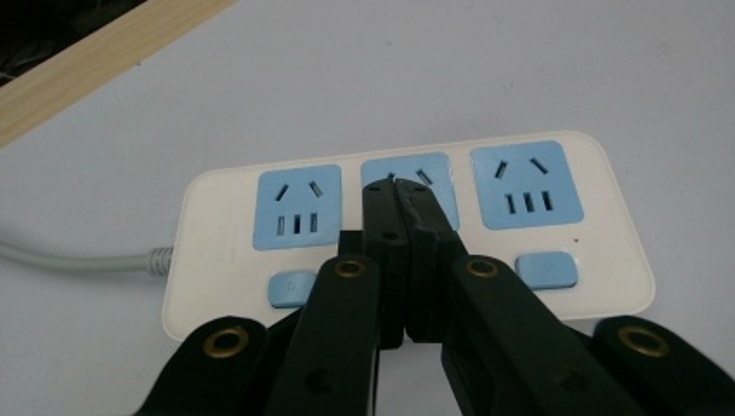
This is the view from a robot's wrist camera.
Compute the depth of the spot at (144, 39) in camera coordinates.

Approx. 28.5 centimetres.

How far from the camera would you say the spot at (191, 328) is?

Approx. 13.0 centimetres.

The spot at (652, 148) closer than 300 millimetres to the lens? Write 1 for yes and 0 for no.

1

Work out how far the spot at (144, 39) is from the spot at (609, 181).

Approx. 32.1 centimetres.

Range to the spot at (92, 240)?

Approx. 18.7 centimetres.

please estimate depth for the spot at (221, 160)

Approx. 19.7 centimetres.

